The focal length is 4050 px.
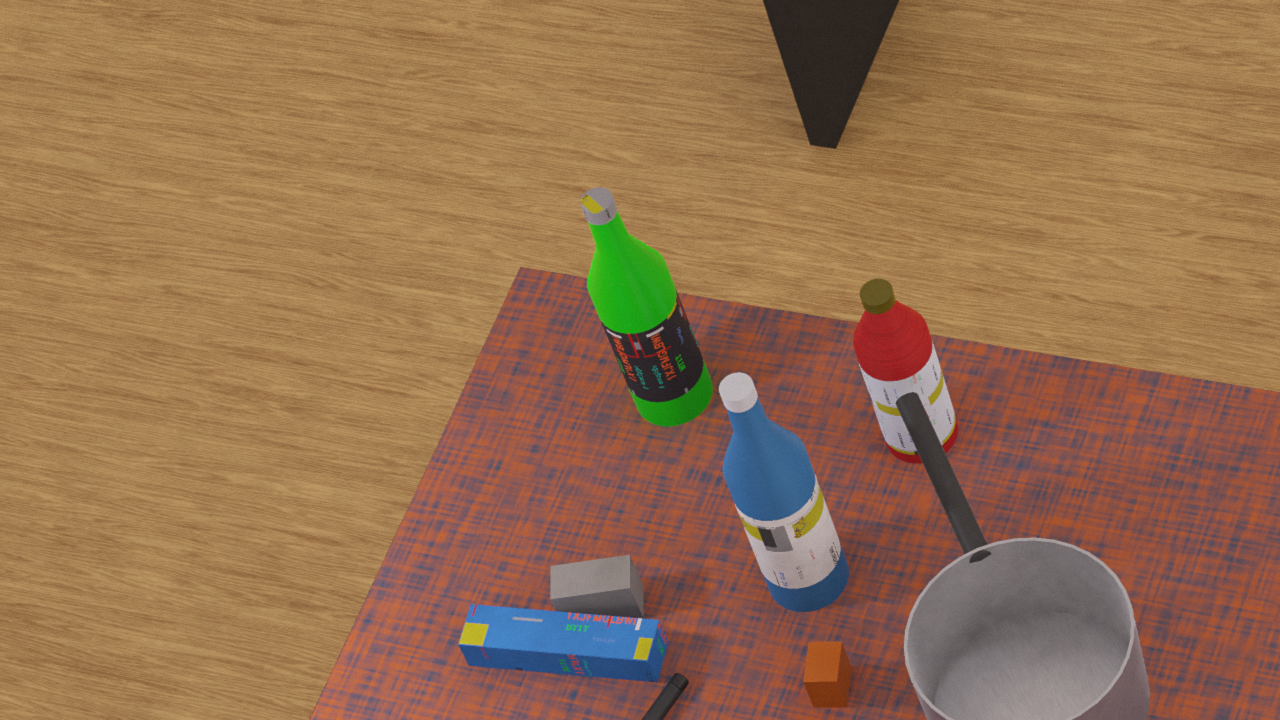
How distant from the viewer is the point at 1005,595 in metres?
3.593

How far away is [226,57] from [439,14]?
30.2 cm

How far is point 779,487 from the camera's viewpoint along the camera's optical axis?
353.2 cm

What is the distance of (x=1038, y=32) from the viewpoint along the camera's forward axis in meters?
5.210

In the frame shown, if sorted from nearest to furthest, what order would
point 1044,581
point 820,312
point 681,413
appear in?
1. point 1044,581
2. point 681,413
3. point 820,312

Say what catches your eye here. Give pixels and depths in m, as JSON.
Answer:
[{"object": "block", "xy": [598, 587], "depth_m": 3.689}]

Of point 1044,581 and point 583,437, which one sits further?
point 583,437

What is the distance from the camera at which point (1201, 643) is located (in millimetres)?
3561

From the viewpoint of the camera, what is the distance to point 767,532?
3.581 metres

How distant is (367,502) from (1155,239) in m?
1.024

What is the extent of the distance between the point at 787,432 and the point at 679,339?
24.9 centimetres

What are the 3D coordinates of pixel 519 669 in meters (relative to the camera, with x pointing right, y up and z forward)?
(-0.111, -0.284, 3.717)

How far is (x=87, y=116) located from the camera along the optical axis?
553.1cm

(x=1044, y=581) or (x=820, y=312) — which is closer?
(x=1044, y=581)

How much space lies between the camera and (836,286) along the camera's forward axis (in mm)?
5044

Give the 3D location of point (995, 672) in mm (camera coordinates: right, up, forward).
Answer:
(315, -277, 3590)

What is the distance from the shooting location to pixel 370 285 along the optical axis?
5229 millimetres

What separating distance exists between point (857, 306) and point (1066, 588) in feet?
4.825
